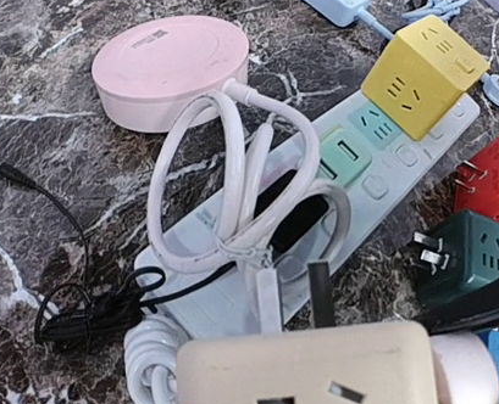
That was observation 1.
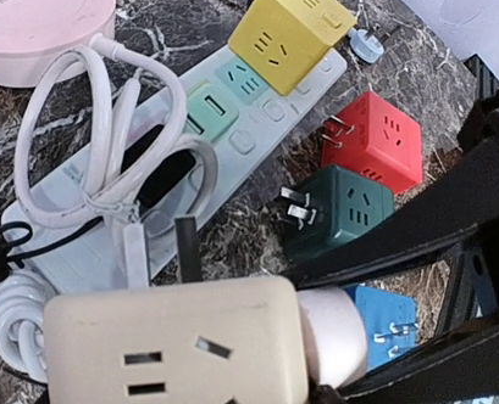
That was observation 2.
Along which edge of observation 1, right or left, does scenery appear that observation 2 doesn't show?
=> left
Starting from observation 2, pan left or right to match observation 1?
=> left
